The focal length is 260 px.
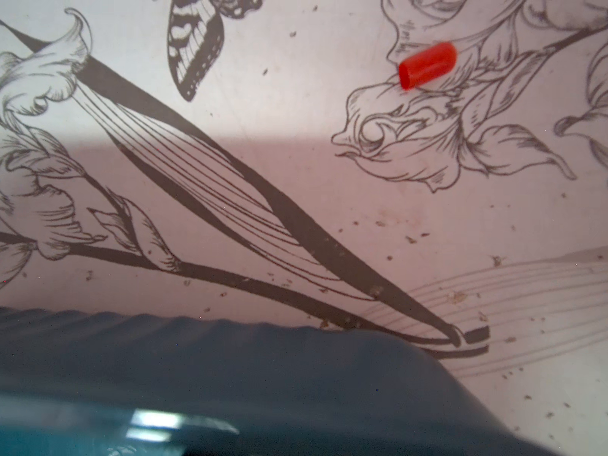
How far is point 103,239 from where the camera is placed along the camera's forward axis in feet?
0.344

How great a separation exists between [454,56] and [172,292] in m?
0.133

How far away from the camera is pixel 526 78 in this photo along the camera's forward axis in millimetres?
95

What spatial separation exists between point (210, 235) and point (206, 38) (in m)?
0.073

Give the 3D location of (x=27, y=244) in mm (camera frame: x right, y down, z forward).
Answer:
(-122, 7, 107)

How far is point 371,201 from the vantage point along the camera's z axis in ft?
0.325

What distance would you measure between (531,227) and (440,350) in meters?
0.053

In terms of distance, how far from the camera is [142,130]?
10.2 centimetres

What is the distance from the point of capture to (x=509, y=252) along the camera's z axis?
98mm

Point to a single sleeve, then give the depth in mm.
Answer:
(427, 65), 90 mm

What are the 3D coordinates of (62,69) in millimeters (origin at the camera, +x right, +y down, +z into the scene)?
(-103, -63, 103)

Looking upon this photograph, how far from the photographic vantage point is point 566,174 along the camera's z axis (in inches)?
3.76

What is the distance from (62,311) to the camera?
0.107 meters

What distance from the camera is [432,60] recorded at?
90 millimetres

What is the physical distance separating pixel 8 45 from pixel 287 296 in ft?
0.518

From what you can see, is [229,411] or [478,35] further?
[478,35]
